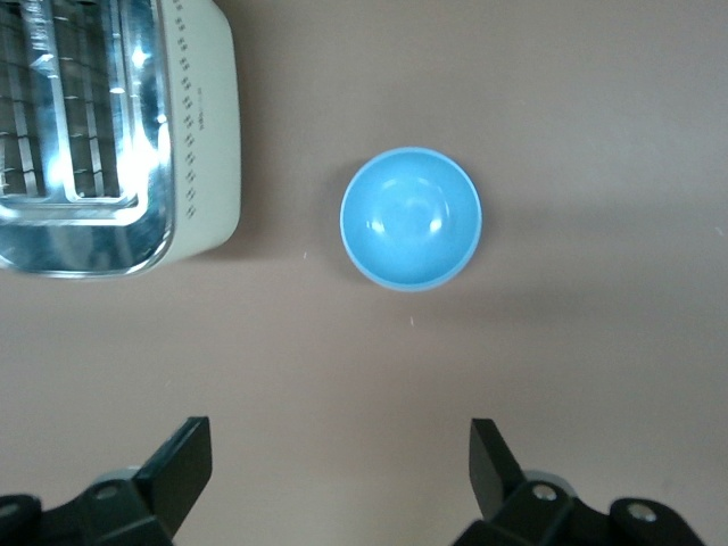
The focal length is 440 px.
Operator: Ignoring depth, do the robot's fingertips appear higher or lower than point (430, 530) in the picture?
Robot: Higher.
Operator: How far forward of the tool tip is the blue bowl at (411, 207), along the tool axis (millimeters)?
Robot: About 298 mm.
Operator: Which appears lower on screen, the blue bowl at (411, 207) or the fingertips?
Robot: The fingertips.
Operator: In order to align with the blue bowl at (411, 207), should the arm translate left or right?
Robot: right
